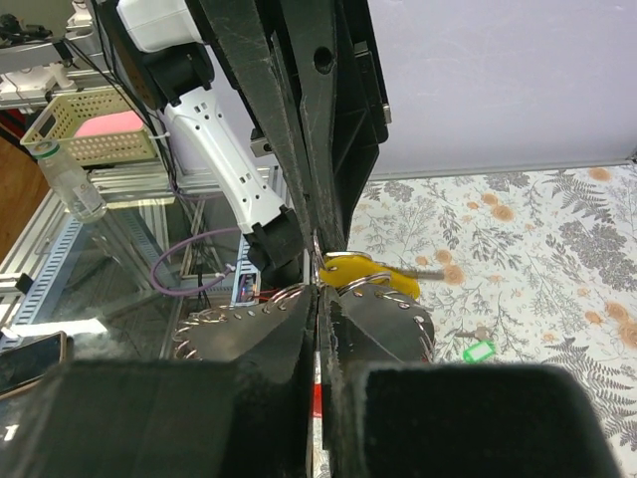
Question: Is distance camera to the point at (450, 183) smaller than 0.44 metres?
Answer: nope

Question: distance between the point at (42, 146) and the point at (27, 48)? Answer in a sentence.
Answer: A straight line from the point at (42, 146) to the point at (27, 48) would be 0.16 metres long.

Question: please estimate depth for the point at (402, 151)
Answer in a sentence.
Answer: The z-distance from the camera to the point at (402, 151) is 0.84 metres.

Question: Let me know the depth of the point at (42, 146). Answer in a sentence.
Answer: From the viewpoint of this photo, the point at (42, 146) is 0.68 metres away.

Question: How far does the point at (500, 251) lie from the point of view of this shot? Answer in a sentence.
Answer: The point at (500, 251) appears at a camera distance of 0.67 metres.

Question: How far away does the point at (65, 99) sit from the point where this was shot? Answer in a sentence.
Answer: The point at (65, 99) has a depth from the camera of 1.02 metres.

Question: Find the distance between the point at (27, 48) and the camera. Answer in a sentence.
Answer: The range from the camera to the point at (27, 48) is 0.61 metres.

